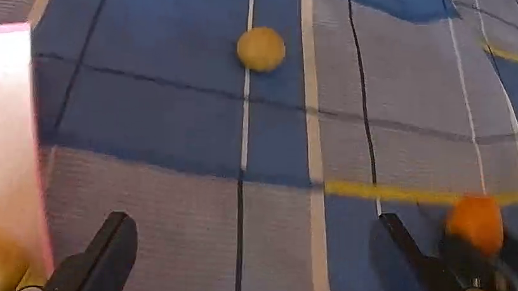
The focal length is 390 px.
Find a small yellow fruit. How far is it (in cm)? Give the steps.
Location: (261, 47)
Endpoints: (236, 52), (285, 47)
Size in the image = sqrt((285 - 236)**2 + (52 - 47)**2) = 49 px
Actual size ~ 2.8 cm
Distance = focal length * actual size / size in the image = 390 * 2.8 / 49 = 22.3 cm
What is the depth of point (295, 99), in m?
0.229
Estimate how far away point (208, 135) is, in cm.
19.9
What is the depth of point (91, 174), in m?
0.169
